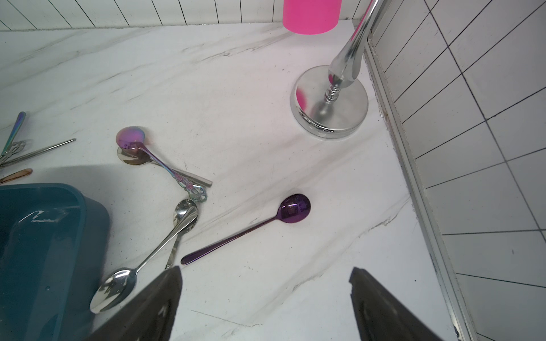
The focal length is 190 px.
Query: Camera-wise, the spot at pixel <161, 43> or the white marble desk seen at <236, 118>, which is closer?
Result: the white marble desk seen at <236, 118>
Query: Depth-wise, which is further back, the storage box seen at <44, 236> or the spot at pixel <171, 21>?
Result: the spot at pixel <171, 21>
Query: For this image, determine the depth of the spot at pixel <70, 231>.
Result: ~287 mm
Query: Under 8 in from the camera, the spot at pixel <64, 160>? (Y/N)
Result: N
